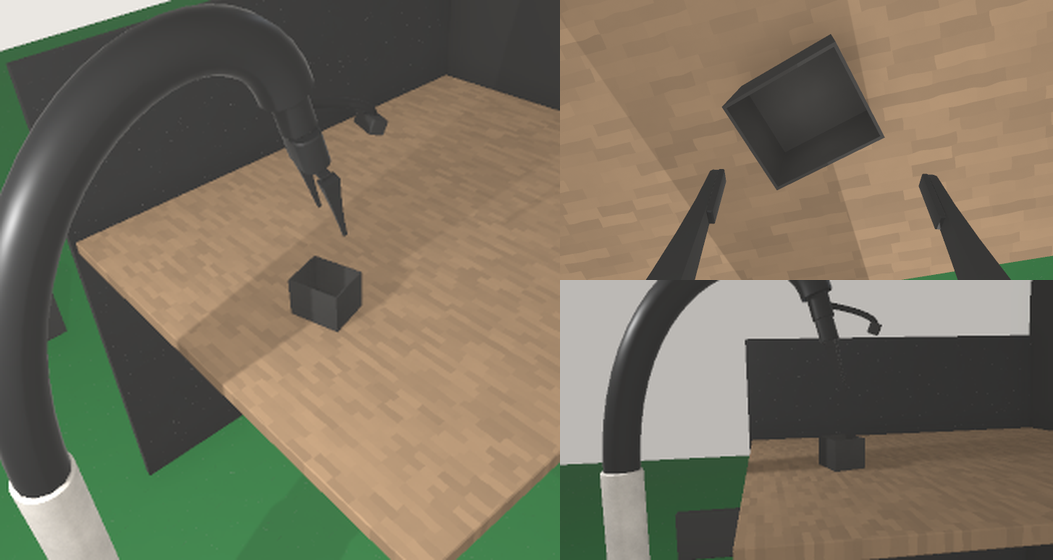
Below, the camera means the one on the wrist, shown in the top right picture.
Could you estimate how far the bin at (803, 114) is from the camera?
Answer:
Approx. 325 mm
dist the bin at (803, 114) to the point at (861, 159)?
Answer:
Approx. 74 mm
What's the z-distance of the point at (963, 138) from the camera?
Answer:
Approx. 333 mm
Distance of the point at (963, 138) relative to the point at (649, 157)?
Answer:
Approx. 312 mm
From where this photo was taken, how far away is the point at (861, 159)?
Answer:
Approx. 343 mm
The point at (607, 196) and the point at (704, 160): distance?
Answer:
Approx. 119 mm
depth of the point at (1002, 183)
Answer:
Approx. 349 mm
